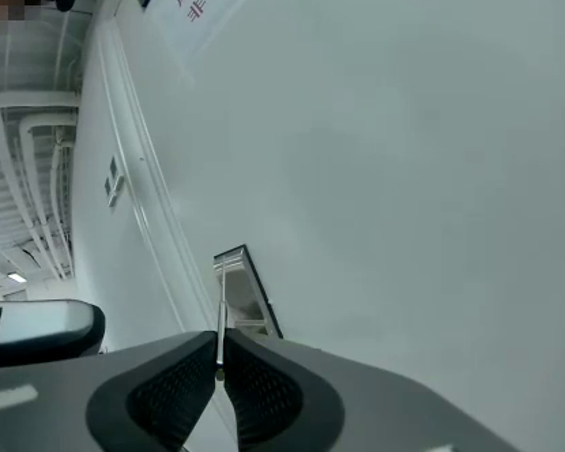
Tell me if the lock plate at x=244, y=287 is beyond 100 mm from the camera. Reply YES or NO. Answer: YES.
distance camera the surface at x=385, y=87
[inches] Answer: Approximately 6.1 in.
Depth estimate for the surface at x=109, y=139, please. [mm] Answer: Approximately 453 mm.
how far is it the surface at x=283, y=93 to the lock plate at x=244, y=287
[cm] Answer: Approximately 23.6 cm.
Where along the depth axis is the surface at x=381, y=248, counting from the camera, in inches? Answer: Approximately 7.2 in.
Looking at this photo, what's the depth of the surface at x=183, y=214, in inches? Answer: Approximately 12.7 in.
